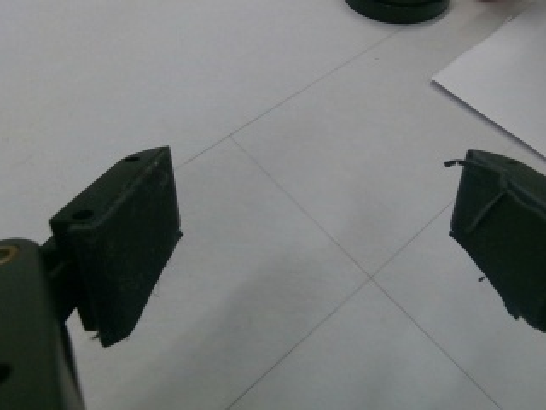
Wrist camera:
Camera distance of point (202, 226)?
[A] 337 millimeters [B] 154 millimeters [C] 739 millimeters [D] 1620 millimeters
B
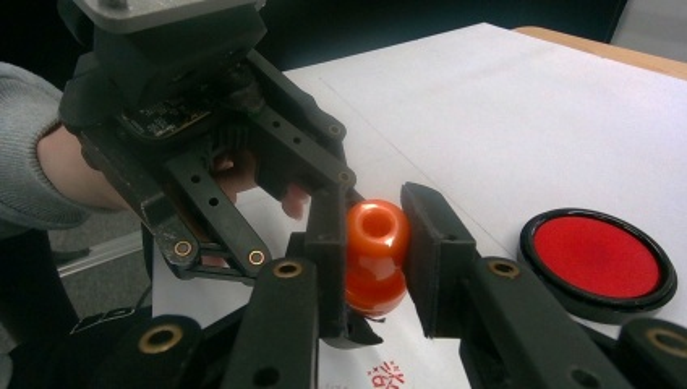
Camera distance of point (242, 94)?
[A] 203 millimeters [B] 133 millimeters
B
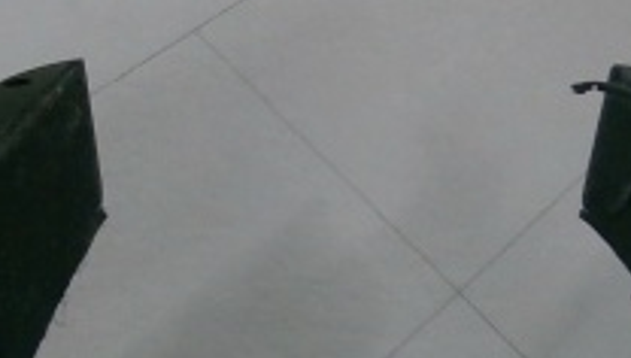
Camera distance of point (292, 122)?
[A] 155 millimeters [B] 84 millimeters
A
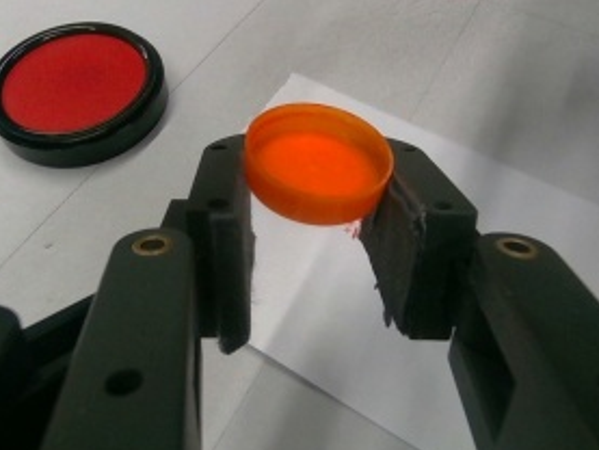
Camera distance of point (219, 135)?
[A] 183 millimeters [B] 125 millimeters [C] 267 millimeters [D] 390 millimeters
A
